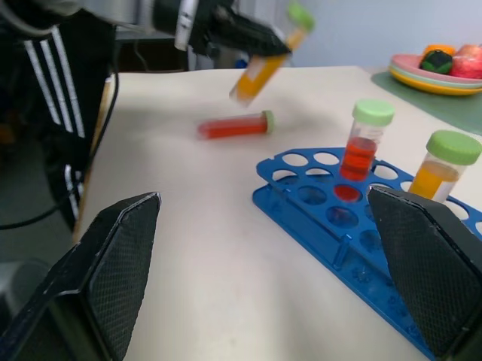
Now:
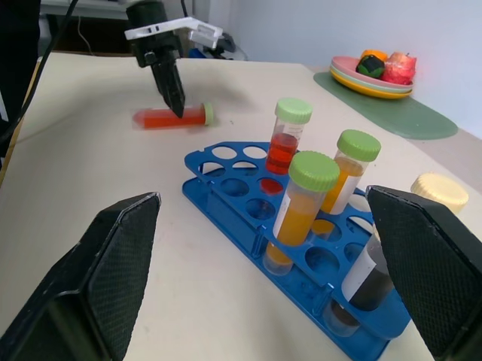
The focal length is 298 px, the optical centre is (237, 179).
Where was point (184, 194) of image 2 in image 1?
[254, 203]
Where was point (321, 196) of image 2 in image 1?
hidden
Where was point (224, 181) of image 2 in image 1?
[299, 189]
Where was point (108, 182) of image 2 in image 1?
[180, 192]
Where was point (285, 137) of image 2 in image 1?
[362, 141]
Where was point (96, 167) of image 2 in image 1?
[168, 178]
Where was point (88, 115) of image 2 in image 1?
[155, 128]
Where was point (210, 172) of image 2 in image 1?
[279, 180]
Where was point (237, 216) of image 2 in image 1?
[317, 225]
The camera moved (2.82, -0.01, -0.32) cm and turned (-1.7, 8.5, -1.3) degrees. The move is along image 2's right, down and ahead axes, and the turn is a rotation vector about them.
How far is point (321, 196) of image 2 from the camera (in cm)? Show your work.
Match in image 1: hidden, so can't triangulate
Depth ~ 20.1 cm
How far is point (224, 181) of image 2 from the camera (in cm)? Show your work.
Match in image 1: (299, 189)
Lens distortion: small
With the camera's turn undone = (299, 189) rotated by (1.7, -8.5, 1.3) degrees = (254, 181)
Parallax in x = 254 - 224 = 30 px
Pixels from centre = 254 - 237 = 17 px
Depth = (focal length * move right - pixels from centre * move ahead) / parallax = (298 * 2.82 - 17 * (-0.32)) / 30 = (840.36 - (-5.44)) / 30 = 845.8 / 30 = 28.2 cm
